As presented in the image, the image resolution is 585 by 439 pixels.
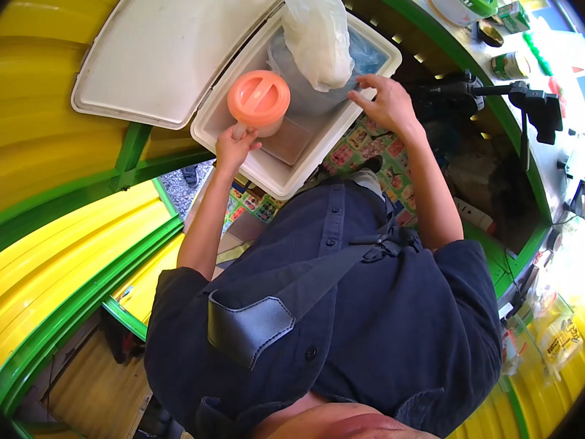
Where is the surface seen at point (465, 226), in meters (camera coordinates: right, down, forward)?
(0.886, 0.043, 0.904)

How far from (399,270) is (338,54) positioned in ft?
1.298

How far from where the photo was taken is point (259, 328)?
0.603ft

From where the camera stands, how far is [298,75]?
0.462 meters

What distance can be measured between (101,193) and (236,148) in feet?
1.491

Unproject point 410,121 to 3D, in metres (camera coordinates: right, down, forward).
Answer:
(0.196, -0.159, 0.309)

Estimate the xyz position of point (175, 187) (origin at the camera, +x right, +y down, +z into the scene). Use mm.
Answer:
(-905, -242, 1572)

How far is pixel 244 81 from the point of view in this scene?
42.0 centimetres

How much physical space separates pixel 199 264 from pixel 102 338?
2.536 m

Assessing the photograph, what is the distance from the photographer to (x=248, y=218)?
1348 millimetres

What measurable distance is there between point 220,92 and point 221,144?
0.143 m

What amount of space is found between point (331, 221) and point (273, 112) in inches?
10.87

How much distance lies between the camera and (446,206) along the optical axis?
313mm

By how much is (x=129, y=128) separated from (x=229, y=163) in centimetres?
30.5

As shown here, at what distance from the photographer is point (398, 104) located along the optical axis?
1.014 ft

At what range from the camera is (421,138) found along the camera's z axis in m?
0.311

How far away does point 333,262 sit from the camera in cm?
25.4

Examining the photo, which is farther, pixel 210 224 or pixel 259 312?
pixel 210 224

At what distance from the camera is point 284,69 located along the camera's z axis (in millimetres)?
449
